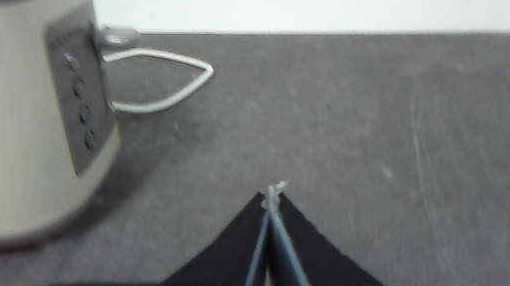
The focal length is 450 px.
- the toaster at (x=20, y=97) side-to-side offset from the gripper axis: Left by 149 millimeters.
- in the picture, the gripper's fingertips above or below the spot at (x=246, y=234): Above.
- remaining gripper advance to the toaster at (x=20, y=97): 133 millimeters.
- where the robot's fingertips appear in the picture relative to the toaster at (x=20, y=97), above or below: Below.
